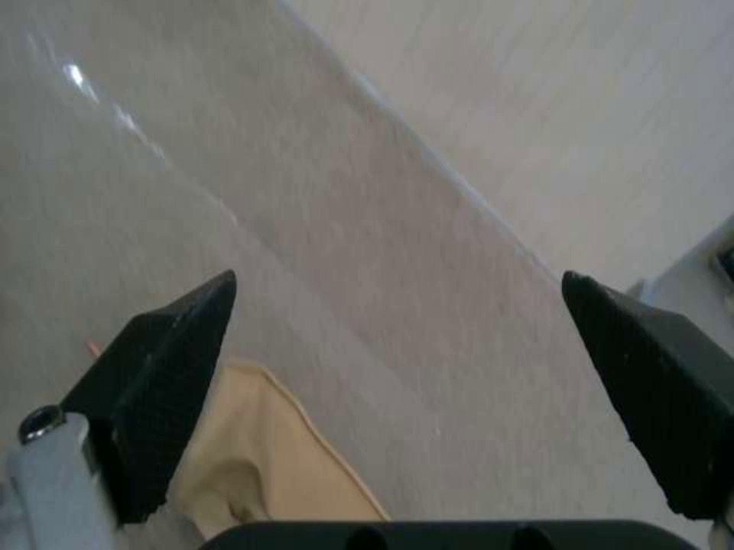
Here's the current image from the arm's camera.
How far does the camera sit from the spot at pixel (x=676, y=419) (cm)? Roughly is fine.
8 centimetres from the camera.
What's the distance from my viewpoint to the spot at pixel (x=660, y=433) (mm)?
Roughly 82 millimetres from the viewpoint.
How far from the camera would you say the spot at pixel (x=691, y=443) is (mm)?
Around 74 millimetres.
